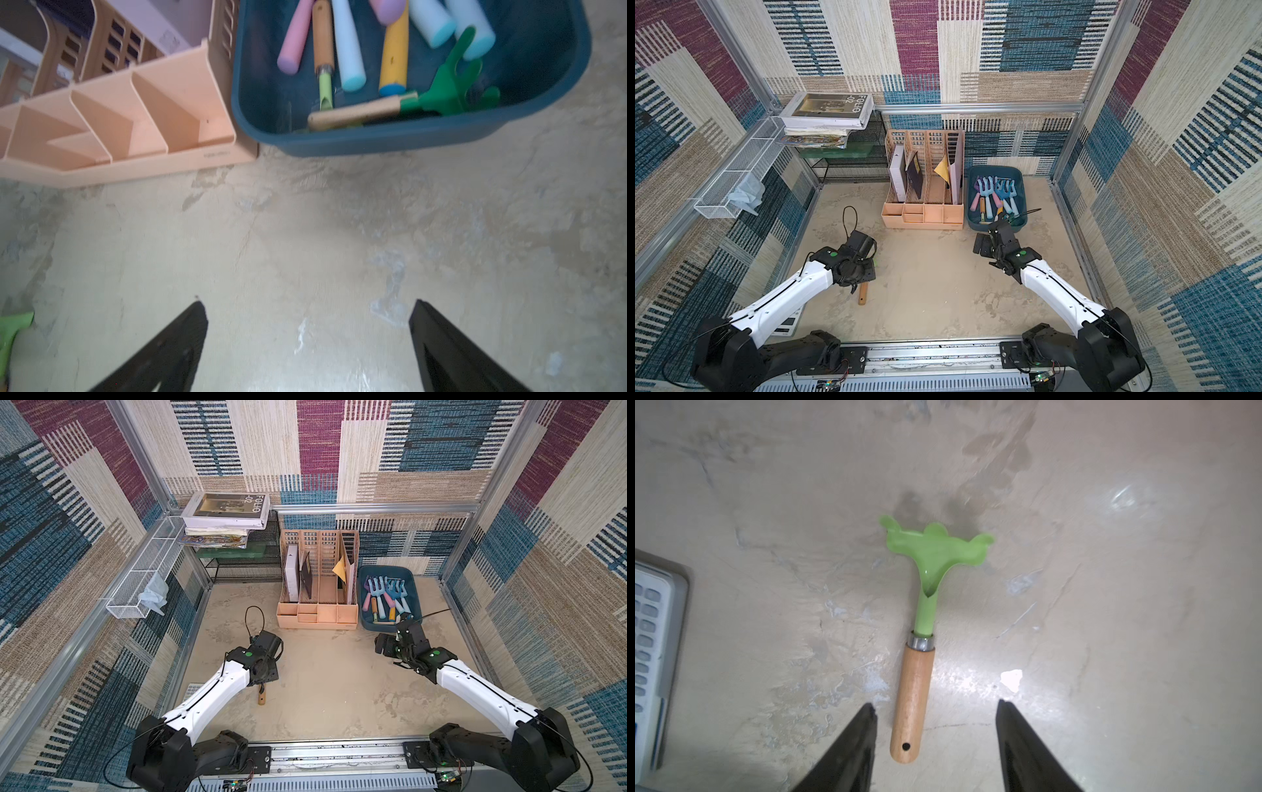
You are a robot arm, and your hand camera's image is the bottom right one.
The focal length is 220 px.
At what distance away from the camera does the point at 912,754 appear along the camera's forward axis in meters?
0.155

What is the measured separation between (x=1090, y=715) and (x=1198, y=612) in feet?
0.343

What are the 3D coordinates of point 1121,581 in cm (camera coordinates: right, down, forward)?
(13.3, -0.6, 16.0)

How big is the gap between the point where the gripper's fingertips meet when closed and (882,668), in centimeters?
8.9

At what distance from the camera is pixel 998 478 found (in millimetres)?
156

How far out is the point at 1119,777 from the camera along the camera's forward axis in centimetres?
17.6

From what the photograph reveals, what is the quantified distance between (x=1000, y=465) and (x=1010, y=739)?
0.507ft

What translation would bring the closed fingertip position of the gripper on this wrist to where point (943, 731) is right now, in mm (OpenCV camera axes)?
(3, 56, 81)

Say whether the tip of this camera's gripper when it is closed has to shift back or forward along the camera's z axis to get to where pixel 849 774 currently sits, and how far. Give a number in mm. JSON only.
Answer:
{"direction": "back", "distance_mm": 25}

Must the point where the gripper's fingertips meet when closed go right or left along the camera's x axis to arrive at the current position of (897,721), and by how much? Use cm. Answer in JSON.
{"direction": "left", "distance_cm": 3.0}

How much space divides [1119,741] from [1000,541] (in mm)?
175

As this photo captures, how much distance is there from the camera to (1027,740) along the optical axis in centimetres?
7.2

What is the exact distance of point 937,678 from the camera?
0.564 ft

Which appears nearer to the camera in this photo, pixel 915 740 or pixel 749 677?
pixel 915 740

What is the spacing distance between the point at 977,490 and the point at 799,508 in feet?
0.434

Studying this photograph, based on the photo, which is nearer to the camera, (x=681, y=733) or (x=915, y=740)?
(x=915, y=740)

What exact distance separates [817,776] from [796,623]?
0.137 m

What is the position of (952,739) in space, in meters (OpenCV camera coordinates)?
(0.011, 0.112, 0.177)

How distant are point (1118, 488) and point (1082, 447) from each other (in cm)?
3.6

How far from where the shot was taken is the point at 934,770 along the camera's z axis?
18.0 centimetres

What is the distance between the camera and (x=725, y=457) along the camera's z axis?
0.161 metres

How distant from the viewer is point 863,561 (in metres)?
0.165

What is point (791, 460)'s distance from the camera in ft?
0.524

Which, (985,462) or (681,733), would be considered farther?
(681,733)

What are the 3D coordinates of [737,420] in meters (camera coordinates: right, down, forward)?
(-0.145, -0.115, 0.158)
